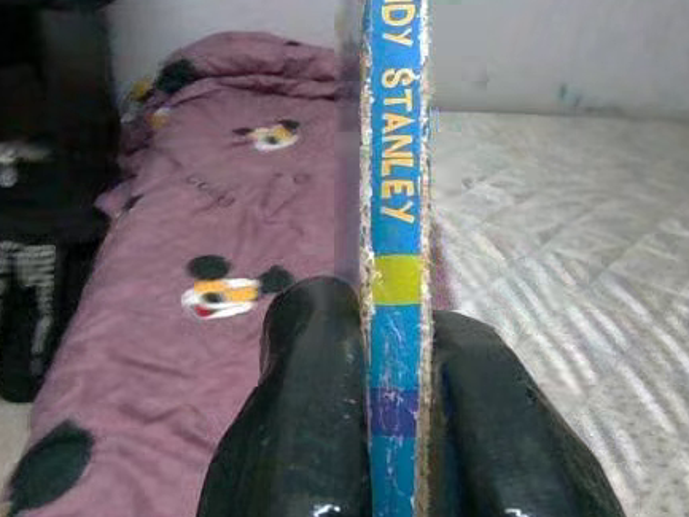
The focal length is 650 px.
The spot at (629, 408) sits 64.6 centimetres from the camera.
Seen from the camera, the spot at (161, 148) lies at a depth of 109.4 centimetres.
Relative to the camera, the spot at (400, 121) sits at a depth of 8.1 centimetres.
